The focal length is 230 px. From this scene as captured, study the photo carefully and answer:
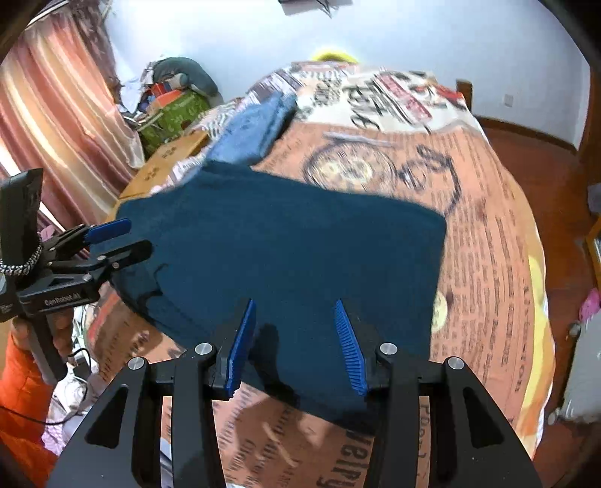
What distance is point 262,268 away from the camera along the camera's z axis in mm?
192

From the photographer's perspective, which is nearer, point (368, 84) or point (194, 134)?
point (368, 84)

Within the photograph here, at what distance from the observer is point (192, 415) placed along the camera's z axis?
4.5 centimetres

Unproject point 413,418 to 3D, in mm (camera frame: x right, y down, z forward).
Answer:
(32, 45, 43)

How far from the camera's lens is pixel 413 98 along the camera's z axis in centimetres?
38.2

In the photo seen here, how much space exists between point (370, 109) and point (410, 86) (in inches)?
5.95

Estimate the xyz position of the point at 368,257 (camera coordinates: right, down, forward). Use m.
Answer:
(0.058, 0.006, 0.177)

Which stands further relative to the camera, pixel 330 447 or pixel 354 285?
pixel 354 285

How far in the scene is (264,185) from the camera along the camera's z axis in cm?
26.7

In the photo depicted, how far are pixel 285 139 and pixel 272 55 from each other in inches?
52.61

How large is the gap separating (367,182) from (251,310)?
0.25m

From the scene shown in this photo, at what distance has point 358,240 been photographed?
0.19 meters

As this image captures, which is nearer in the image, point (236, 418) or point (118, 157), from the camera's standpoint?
point (236, 418)

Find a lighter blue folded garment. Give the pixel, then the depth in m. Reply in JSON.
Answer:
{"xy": [255, 128], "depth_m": 0.399}

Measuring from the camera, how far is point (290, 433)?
10.9 centimetres

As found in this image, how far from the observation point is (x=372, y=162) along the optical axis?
30.8cm

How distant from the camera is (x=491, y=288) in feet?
0.53

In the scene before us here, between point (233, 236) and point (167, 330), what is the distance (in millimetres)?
108
